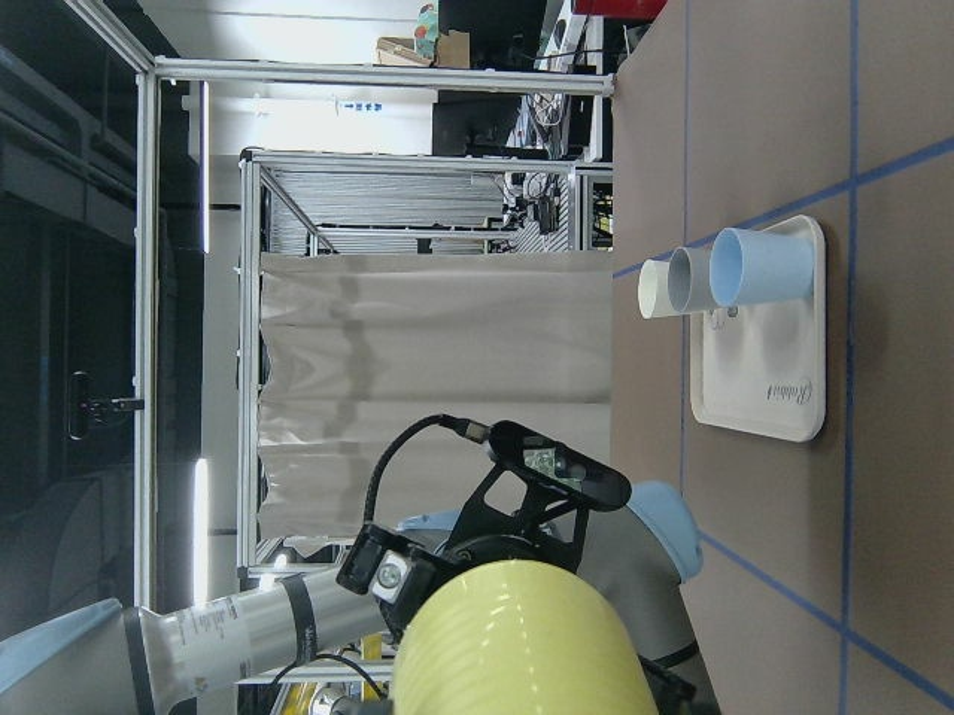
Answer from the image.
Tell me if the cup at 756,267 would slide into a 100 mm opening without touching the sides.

Yes.

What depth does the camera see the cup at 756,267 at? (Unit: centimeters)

63.5 cm.

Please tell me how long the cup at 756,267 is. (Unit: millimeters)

95 mm.

